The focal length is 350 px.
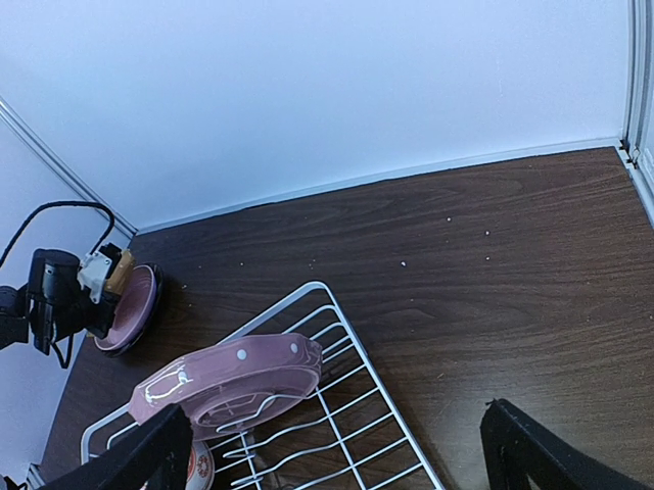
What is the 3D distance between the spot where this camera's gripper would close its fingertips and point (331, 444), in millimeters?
282

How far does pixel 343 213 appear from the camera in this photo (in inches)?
21.07

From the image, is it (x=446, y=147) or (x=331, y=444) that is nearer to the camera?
(x=331, y=444)

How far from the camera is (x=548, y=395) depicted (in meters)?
0.262

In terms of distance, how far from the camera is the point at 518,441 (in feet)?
0.230

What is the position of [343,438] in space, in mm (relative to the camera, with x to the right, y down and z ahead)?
(12, 205, 323)

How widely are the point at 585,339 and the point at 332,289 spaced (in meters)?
0.314

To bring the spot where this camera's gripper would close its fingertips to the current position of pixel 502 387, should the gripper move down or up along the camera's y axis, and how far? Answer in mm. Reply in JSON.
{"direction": "down", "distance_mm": 86}

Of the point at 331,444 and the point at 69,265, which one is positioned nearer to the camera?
the point at 331,444

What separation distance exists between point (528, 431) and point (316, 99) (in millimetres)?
494

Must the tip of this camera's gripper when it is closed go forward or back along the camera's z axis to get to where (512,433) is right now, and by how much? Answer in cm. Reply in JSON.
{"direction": "back", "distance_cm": 1.8}

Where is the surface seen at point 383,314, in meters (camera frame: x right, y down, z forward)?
(0.061, 0.085, 0.401)

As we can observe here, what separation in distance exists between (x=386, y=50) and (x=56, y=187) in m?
0.881

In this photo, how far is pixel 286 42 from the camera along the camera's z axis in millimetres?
416

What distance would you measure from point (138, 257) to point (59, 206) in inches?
11.25

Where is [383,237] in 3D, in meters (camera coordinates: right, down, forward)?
(0.071, -0.008, 0.471)

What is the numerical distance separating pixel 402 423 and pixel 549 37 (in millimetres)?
477

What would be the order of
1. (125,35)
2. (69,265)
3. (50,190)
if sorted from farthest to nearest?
(50,190) → (125,35) → (69,265)

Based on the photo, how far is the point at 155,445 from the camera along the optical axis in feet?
0.233

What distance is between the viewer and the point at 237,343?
0.235 m

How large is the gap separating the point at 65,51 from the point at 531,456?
79.3cm

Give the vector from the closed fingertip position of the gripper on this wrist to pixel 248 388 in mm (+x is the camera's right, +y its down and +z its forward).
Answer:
(-67, 61, 161)

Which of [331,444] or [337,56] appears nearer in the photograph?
[331,444]

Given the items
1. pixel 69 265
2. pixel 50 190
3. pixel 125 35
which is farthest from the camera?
pixel 50 190

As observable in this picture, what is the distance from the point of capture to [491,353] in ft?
1.032

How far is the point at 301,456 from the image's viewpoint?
0.330 metres

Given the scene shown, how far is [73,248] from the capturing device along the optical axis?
0.754 m
